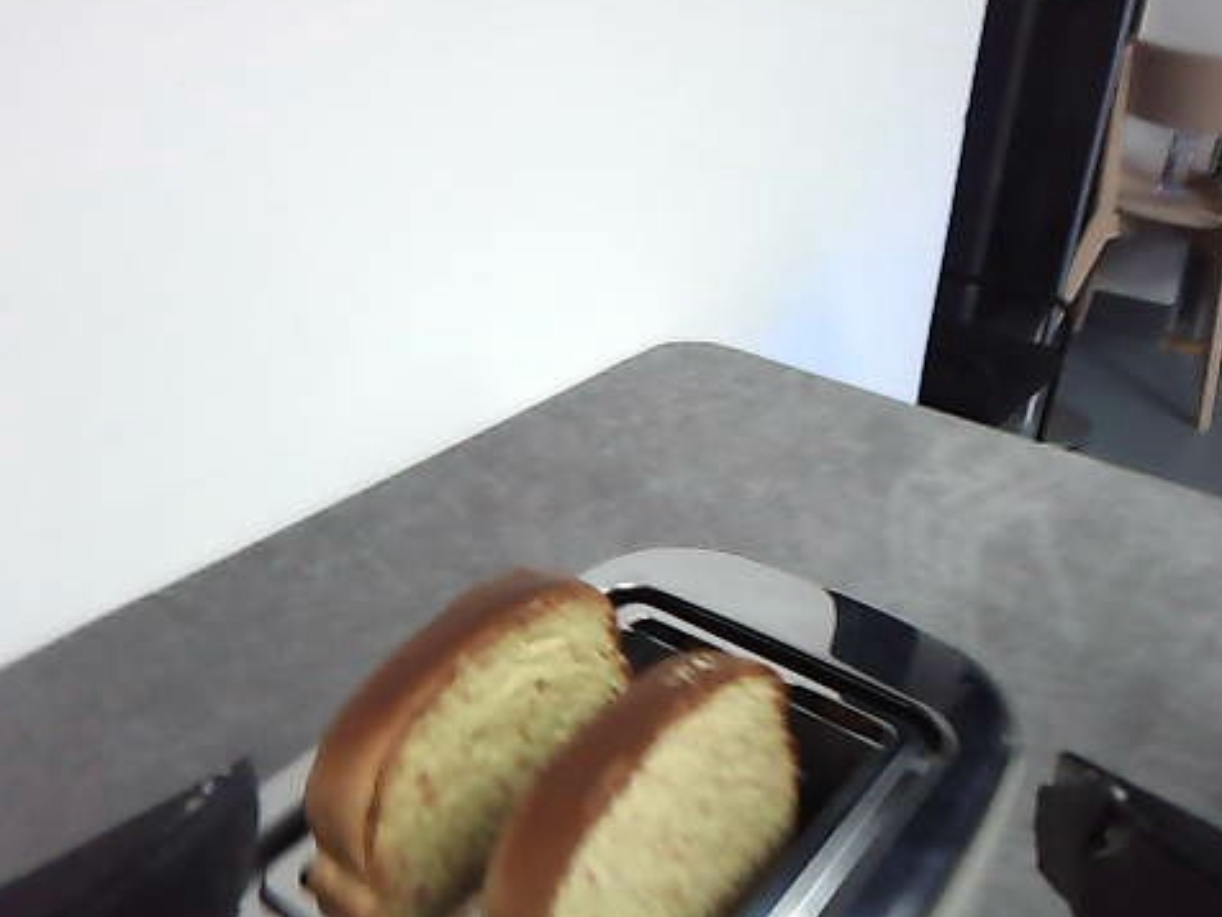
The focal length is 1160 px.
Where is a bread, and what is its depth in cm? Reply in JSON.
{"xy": [450, 728], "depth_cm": 27.9}
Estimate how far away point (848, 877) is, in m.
0.28
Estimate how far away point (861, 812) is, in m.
0.30
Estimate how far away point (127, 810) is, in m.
0.54
